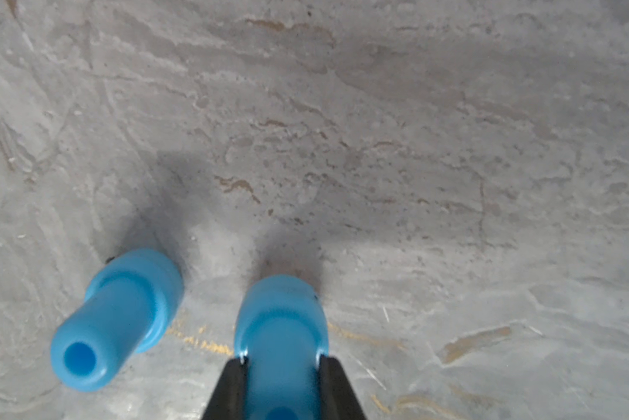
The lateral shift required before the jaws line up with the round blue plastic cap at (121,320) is 4.3 centimetres left.
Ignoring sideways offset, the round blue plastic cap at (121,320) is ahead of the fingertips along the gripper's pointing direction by 1.1 centimetres.
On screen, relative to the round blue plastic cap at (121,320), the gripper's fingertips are lower.
